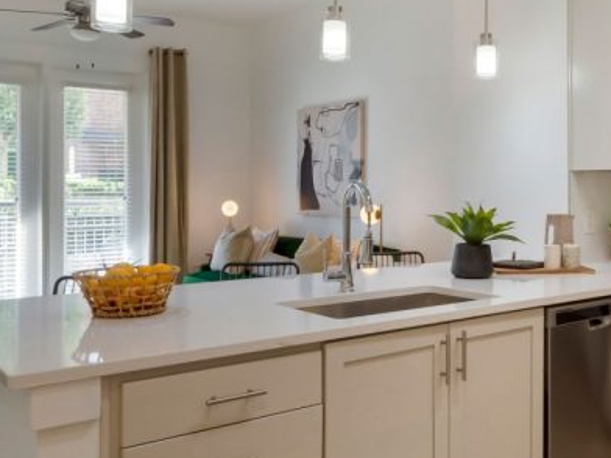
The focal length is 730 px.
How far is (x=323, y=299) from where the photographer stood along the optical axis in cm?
232

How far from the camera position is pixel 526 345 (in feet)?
7.64

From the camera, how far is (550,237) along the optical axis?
3.12 m

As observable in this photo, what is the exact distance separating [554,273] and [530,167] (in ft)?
2.19

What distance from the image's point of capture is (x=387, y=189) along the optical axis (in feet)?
18.3

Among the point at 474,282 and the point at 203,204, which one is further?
the point at 203,204

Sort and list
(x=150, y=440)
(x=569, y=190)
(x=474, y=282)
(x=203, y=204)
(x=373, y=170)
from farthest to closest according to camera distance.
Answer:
1. (x=203, y=204)
2. (x=373, y=170)
3. (x=569, y=190)
4. (x=474, y=282)
5. (x=150, y=440)

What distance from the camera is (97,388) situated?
1.58 metres

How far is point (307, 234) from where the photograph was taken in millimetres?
6278

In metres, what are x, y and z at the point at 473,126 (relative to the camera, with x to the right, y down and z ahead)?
(0.88, -0.53, 3.70)

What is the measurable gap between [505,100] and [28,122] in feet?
14.6

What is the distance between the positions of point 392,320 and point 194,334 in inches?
20.8

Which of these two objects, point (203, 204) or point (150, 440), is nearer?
point (150, 440)

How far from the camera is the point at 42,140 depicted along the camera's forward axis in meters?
6.54

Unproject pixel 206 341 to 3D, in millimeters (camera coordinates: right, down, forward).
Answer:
(-218, 257, 1747)

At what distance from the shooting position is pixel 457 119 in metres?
3.79

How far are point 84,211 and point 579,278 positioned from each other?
498 centimetres

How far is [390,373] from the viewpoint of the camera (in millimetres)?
2032

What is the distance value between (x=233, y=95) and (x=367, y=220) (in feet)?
16.5

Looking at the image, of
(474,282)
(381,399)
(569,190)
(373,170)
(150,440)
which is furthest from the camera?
(373,170)

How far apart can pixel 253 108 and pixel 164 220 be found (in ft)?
4.80

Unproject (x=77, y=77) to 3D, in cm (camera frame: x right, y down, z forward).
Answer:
(-196, -134, 662)

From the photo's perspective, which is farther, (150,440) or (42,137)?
(42,137)
